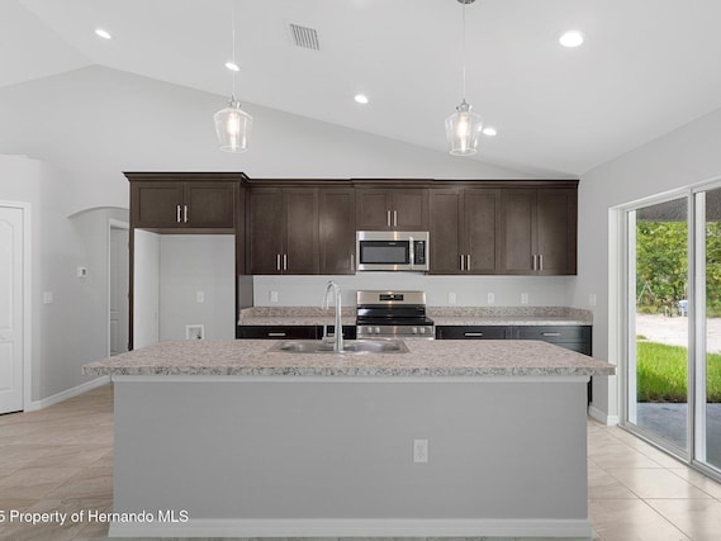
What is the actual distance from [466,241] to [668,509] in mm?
2960

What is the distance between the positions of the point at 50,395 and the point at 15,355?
1.89ft

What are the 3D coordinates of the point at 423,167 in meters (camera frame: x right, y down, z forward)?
(0.70, -1.13, 5.41)

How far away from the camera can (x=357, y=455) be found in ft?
8.13

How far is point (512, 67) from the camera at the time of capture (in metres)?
3.10

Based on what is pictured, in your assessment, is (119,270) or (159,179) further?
(119,270)

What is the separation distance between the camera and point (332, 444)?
2481 mm

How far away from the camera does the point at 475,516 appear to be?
97.0 inches

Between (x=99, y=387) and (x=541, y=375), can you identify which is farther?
(x=99, y=387)

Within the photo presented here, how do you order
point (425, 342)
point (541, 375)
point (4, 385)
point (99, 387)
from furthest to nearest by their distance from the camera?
point (99, 387) > point (4, 385) > point (425, 342) > point (541, 375)

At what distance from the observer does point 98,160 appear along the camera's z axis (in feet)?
17.6

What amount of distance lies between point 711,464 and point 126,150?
5.96 metres

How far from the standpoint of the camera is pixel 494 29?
2.73 meters

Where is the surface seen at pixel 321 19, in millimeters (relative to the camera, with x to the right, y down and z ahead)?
(-249, -1597, 3125)

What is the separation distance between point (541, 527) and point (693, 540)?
76 cm

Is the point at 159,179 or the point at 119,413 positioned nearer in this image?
the point at 119,413

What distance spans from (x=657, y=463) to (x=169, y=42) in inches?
200

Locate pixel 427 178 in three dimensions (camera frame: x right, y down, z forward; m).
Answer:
(0.73, -1.01, 5.35)

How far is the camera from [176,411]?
248 centimetres

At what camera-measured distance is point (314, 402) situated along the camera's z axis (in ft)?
8.16

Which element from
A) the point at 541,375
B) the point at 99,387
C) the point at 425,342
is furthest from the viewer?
the point at 99,387

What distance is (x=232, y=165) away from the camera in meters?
5.40

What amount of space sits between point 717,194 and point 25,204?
19.1 feet
